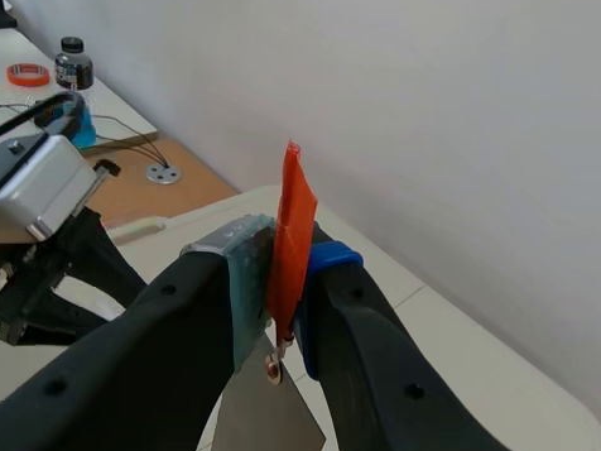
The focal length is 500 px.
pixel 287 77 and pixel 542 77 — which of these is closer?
pixel 542 77

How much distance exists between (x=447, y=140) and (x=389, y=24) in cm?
19.0

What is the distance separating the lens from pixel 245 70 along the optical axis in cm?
96.1

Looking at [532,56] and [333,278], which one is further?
[532,56]

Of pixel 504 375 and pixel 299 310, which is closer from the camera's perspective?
pixel 299 310

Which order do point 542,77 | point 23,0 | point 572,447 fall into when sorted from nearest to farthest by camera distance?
point 572,447, point 542,77, point 23,0

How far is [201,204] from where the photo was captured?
104.2 centimetres

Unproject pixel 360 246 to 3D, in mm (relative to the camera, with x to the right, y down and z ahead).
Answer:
(84, 30, 691)

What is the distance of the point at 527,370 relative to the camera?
57.6 cm

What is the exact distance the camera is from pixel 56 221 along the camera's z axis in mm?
209

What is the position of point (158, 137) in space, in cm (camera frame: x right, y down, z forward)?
(-34.4, -21.5, 121.7)

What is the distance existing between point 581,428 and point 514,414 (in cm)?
8.0

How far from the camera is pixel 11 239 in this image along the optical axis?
0.693 feet

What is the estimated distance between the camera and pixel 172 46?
109.3cm

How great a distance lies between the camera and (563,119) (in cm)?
59.3

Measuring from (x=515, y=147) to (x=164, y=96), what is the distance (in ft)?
2.74

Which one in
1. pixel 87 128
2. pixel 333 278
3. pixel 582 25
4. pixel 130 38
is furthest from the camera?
pixel 130 38

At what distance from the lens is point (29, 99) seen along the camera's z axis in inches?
46.89

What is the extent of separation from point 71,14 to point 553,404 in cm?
145.3

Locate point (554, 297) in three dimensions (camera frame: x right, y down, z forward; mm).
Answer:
(360, 102, 679)

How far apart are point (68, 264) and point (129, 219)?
0.71m

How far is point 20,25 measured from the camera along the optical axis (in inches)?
62.74

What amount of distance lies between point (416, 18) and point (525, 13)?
15.4 cm
